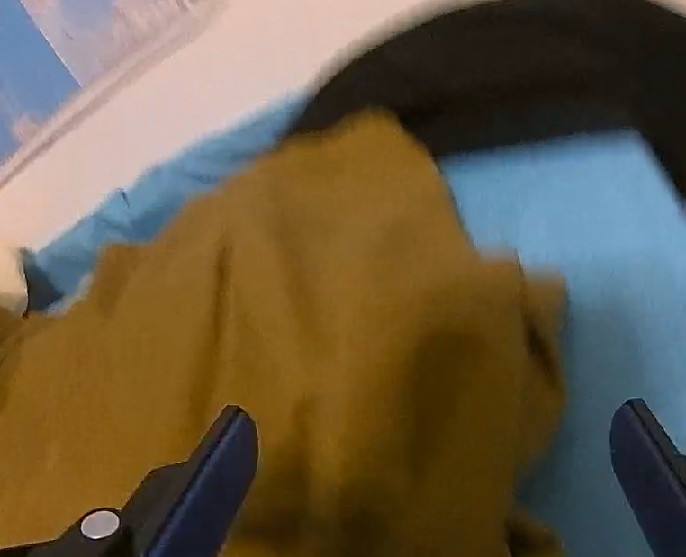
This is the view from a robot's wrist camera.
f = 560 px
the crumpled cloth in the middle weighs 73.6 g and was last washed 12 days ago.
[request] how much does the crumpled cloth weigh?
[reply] it weighs 73.6 g.
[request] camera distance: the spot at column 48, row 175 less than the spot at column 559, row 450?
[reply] no
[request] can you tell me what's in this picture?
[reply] a crumpled mustard-brown cloth in front of a gripper, with a blue fabric surface and something black and curved behind it.
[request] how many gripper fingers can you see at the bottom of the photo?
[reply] two
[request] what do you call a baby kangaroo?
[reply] a joey
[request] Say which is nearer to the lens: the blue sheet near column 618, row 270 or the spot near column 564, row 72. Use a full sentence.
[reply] Looking at the blue sheet near column 618, row 270 and the spot near column 564, row 72, what sits nearer the lens is the blue sheet.
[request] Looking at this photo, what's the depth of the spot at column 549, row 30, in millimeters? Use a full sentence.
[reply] Relative to the camera, the spot at column 549, row 30 sits at a depth of 300 mm.
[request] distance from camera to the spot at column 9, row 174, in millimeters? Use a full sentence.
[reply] The distance from the camera to the spot at column 9, row 174 comes out to 565 mm.
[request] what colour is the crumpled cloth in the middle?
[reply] mustard brown
